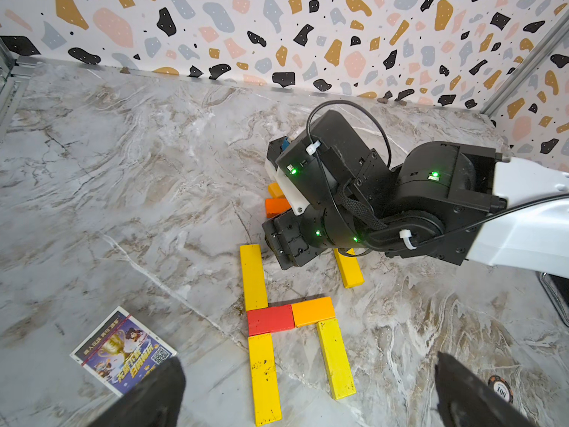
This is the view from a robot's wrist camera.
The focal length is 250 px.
less depth (the card at x=123, y=349 vs the spot at pixel x=455, y=318): card at x=123, y=349
true distance the spot at pixel x=20, y=35 to the card at x=123, y=349 (centimeters): 56.8
closer: the spot at pixel x=443, y=62 or the spot at pixel x=505, y=365: spot at pixel x=505, y=365
depth diff the spot at pixel x=361, y=63 - the spot at pixel x=117, y=327 (centimeters): 30.2
estimated depth of the spot at pixel x=20, y=35 (centimeters): 51.5
true distance the spot at pixel x=443, y=62 to the spot at pixel x=117, y=327 (centimeters): 83.1
camera-to-spot at pixel x=294, y=116 distance (centimeters): 56.6
